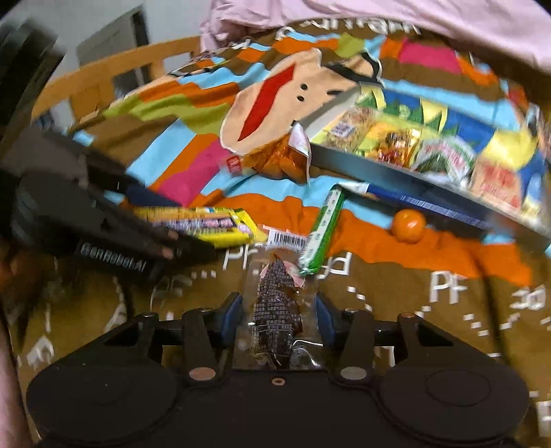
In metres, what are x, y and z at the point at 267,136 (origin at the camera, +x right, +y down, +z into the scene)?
(-0.016, -0.144, 0.348)

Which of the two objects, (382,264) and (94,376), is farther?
(382,264)

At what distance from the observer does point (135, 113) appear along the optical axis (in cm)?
33.1

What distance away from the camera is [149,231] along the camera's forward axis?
0.130 metres

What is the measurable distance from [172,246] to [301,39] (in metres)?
0.577

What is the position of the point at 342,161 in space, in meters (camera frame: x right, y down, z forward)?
(0.073, -0.087, 0.279)

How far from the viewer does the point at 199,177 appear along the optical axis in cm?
28.0

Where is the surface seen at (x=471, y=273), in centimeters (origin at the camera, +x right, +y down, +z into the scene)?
(16.1, 3.0, 16.9)

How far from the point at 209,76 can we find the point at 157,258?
46.2 cm

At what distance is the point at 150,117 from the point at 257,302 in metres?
0.348

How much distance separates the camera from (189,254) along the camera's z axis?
6.53 inches

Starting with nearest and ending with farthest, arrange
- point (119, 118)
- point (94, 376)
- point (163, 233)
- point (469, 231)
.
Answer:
point (94, 376), point (163, 233), point (469, 231), point (119, 118)

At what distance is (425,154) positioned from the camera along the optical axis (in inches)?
10.53

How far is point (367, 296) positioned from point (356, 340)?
0.320ft

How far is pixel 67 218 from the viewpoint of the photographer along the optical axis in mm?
92

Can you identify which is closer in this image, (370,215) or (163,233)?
(163,233)

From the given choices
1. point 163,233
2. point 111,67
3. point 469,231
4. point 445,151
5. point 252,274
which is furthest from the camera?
point 111,67

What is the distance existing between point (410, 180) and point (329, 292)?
151 mm

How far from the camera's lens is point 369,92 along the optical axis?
41.0 cm

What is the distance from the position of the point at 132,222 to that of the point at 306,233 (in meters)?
0.145

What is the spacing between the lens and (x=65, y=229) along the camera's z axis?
9.3cm

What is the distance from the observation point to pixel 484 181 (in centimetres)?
22.2

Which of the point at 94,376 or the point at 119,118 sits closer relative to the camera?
the point at 94,376
